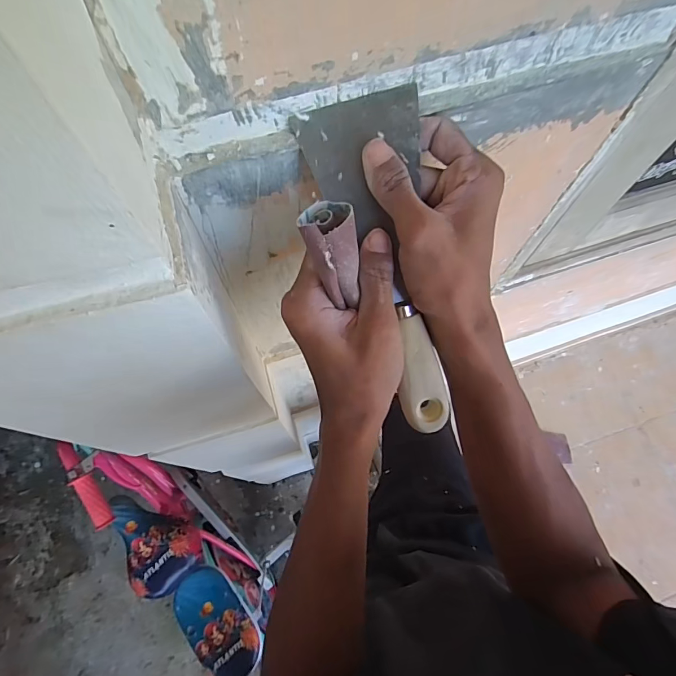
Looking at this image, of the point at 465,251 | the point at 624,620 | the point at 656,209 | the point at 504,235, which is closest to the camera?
the point at 465,251

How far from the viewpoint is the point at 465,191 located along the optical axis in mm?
229

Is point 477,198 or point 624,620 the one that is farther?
point 624,620

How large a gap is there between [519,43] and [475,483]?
0.287 meters

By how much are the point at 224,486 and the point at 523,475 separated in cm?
122.1

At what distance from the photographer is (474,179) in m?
0.226

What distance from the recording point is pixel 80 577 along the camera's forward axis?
1.271 meters

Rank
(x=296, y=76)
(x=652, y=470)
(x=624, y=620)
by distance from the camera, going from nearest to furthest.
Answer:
(x=296, y=76) → (x=624, y=620) → (x=652, y=470)

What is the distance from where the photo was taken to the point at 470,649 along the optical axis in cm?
30.3

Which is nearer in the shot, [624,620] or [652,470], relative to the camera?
[624,620]

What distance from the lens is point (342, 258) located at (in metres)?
0.216

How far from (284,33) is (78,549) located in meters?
1.605

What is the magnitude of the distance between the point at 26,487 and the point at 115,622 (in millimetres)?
532

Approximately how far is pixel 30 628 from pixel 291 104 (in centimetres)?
168.5

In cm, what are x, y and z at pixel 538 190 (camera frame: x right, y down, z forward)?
(17.7, -13.0, 35.9)

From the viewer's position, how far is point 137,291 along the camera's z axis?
0.187 m

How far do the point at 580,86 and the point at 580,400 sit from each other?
46.49 inches

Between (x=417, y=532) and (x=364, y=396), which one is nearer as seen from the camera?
(x=364, y=396)

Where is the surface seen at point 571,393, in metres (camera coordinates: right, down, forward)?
(0.704, 0.168, 1.228)

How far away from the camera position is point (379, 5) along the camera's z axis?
0.178 meters

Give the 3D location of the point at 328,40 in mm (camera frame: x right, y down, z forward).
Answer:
(-4, -133, 182)

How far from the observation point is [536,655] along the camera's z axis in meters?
0.273

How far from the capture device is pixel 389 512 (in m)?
0.580
